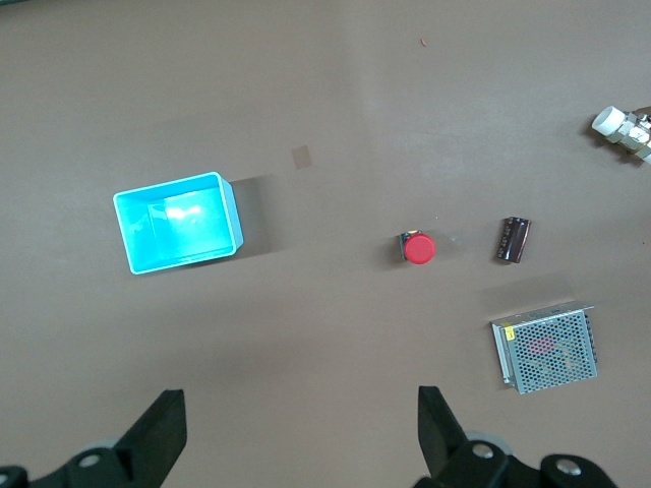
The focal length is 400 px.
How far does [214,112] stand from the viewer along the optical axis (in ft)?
1.843

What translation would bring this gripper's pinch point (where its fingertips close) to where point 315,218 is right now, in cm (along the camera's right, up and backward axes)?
(-0.8, 10.6, -40.5)

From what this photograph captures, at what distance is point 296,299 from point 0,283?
17.79 inches

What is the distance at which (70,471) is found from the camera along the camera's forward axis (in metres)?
0.099

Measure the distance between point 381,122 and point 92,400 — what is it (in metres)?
0.607

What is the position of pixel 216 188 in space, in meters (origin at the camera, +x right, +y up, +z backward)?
(-0.162, 0.086, -0.567)

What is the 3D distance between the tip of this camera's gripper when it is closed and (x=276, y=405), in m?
0.470

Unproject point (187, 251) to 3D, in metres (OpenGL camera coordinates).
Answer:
(-0.207, -0.005, -0.578)

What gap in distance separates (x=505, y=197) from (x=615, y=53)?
243mm

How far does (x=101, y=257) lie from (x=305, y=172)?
0.331 meters

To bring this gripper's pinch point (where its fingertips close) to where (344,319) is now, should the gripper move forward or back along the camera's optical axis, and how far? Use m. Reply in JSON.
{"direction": "forward", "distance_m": 0.416}

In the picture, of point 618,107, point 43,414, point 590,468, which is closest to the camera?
point 590,468

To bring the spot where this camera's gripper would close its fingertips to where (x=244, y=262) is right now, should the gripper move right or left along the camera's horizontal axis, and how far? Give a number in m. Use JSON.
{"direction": "left", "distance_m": 0.113}

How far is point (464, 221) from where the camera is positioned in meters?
0.563

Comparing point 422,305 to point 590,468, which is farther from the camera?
point 422,305

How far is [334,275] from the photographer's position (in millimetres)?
576

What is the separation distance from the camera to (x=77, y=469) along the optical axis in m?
0.100

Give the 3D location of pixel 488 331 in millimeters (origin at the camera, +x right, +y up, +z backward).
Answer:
(234, -122, -575)

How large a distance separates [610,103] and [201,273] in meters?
0.627

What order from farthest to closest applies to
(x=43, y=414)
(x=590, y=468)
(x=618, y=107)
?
1. (x=43, y=414)
2. (x=618, y=107)
3. (x=590, y=468)

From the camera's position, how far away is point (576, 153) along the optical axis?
549 mm

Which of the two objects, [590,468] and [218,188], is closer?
[590,468]

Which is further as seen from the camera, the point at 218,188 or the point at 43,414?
the point at 43,414

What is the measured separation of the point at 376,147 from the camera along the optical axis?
0.558m

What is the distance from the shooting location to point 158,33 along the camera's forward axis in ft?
1.820

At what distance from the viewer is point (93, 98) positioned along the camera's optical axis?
56.6 cm

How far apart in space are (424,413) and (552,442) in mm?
587
